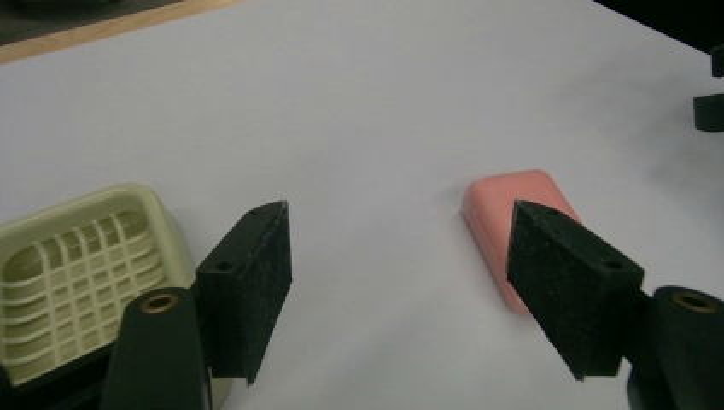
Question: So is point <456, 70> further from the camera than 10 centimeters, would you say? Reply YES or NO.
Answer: YES

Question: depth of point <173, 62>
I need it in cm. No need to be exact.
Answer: 31 centimeters

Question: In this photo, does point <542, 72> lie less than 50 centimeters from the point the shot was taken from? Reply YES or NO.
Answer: YES

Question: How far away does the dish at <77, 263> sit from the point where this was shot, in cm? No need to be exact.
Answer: 19 centimeters

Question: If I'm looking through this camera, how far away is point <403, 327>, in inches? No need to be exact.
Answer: 7 inches

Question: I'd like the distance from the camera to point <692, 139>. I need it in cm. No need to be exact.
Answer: 28 centimeters

